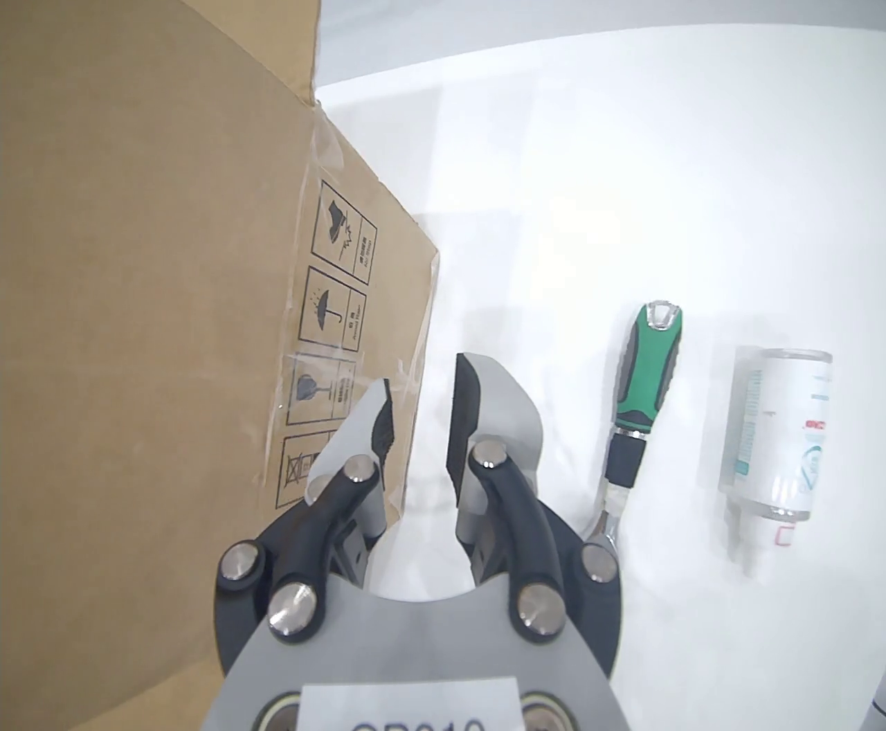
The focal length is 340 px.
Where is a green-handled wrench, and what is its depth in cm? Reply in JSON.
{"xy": [651, 356], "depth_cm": 21.0}
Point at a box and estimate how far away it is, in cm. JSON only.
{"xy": [210, 275], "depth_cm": 11.0}
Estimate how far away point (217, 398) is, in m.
0.12
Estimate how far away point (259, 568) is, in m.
0.07
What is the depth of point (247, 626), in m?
0.06
